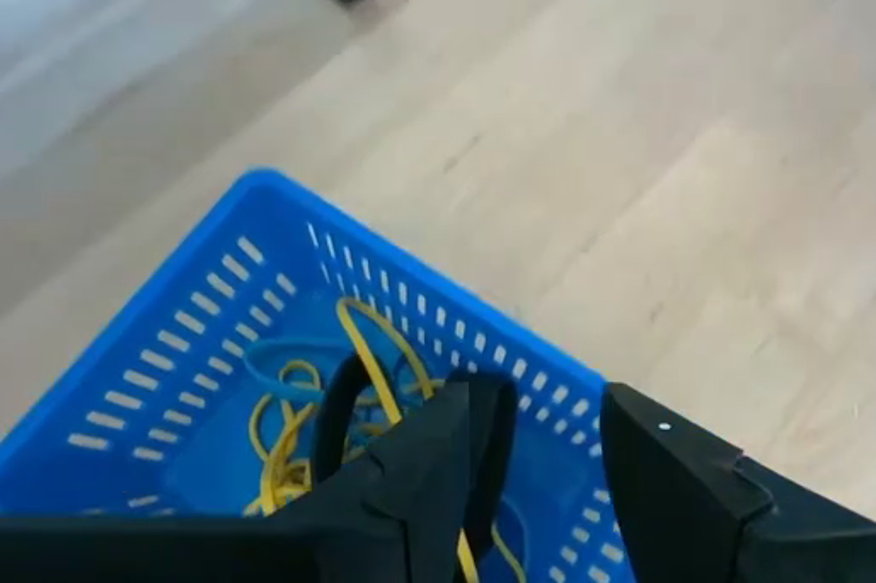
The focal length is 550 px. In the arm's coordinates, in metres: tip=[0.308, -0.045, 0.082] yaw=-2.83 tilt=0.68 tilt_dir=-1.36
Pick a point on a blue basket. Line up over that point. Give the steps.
Blue basket: pixel (188, 392)
Spot straight below the gripper: (503, 438)
Offset right in the image ≈ -0.101 m
Offset up in the image ≈ 0.016 m
Image right, in the arm's axes = (cos(yaw), sin(yaw)) = (cos(-2.83), sin(-2.83)) = (-0.952, -0.307)
Image up, in the arm's axes = (-sin(yaw), cos(yaw)) = (0.307, -0.952)
Move = offset right × image right + offset up × image up = -0.101 × (-0.952, -0.307) + 0.016 × (0.307, -0.952) = (0.101, 0.016) m
New position = tip + move = (0.308, -0.045) + (0.101, 0.016) = (0.409, -0.029) m
Distance to move = √(0.101² + 0.016²) = 0.102 m
Lined up to begin with (within 0.02 m)? 0.102 ≥ 0.02, so no
